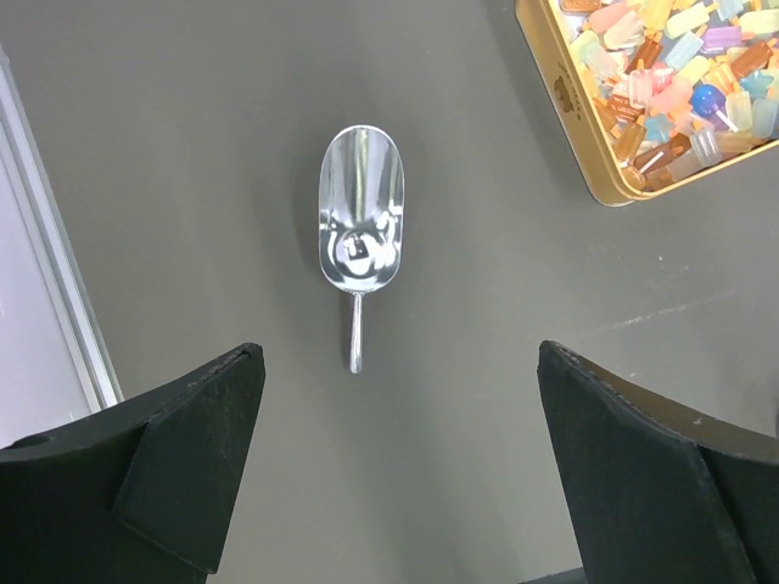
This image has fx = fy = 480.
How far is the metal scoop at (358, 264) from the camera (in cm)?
35.9
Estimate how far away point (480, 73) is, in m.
0.361
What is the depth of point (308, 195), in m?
0.374
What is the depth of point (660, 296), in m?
0.366
